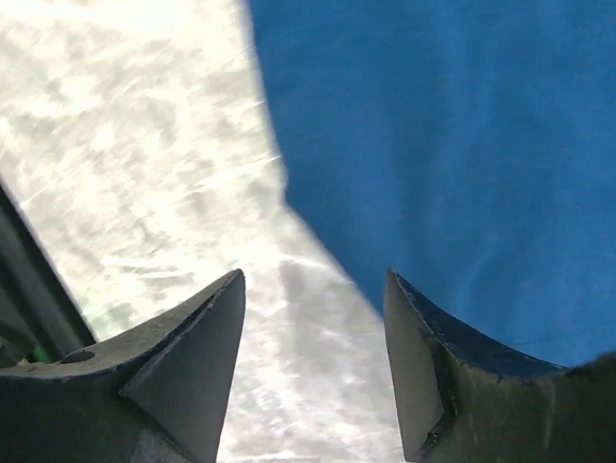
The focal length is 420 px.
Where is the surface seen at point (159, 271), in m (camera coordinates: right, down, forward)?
(-0.067, 0.018, 0.195)

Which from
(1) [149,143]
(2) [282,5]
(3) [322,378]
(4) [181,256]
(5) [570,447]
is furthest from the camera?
(3) [322,378]

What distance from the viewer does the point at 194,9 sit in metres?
0.152

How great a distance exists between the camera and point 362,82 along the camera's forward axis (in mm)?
160

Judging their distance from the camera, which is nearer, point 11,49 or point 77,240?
point 11,49

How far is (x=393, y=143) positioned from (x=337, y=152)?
0.023m

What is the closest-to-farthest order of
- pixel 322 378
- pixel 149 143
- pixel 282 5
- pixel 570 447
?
pixel 570 447
pixel 282 5
pixel 149 143
pixel 322 378

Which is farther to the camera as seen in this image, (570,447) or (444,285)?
(444,285)

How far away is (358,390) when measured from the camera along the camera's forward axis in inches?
8.81

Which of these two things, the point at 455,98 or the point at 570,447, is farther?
the point at 455,98

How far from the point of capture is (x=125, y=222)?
7.30 inches

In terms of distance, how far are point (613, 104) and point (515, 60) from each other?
0.046m

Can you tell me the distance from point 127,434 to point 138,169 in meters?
0.130

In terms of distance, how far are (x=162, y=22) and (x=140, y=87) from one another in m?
0.026

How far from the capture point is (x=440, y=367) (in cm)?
7.3

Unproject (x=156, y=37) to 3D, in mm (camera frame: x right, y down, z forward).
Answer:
(-55, -71, 155)

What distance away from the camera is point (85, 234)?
0.616 feet

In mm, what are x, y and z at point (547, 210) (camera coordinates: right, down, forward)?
(105, -9, 180)

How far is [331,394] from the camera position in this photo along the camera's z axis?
0.225 m

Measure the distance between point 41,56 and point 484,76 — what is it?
0.167 metres

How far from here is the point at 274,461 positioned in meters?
0.245

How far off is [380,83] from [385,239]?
66mm

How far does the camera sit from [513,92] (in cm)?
16.1
